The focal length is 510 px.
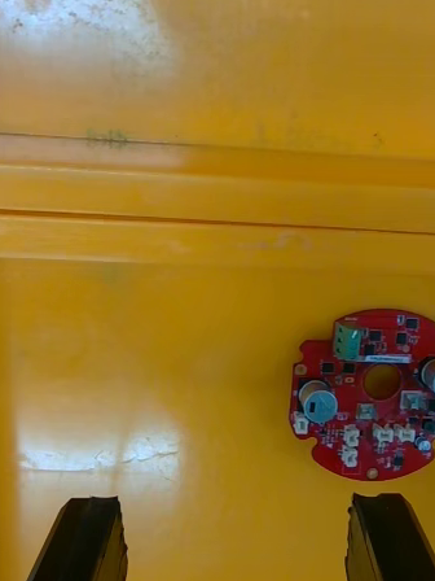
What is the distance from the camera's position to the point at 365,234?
170 mm

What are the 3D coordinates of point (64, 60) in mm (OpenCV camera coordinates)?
(-64, -96, 212)

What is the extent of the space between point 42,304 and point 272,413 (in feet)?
0.42

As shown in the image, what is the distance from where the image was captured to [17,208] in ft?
0.55

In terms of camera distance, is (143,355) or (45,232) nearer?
(45,232)

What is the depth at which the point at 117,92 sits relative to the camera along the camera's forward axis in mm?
216

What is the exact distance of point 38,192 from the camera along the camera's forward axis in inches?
6.53

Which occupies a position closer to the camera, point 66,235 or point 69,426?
point 66,235

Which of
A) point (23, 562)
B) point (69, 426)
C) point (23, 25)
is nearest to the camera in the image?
point (23, 25)

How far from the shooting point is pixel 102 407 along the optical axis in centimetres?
26.7

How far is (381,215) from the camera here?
6.63 inches

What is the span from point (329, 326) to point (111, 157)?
0.13 meters

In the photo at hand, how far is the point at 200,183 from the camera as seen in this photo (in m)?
0.17

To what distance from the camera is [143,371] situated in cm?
26.0

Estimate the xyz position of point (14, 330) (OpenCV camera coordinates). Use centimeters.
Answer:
(-9.8, 1.9, 25.3)

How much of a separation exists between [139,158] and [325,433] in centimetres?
16.2

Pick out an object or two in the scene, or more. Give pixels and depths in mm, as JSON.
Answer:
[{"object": "spare board", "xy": [381, 392], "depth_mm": 259}]

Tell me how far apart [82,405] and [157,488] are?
0.210 feet
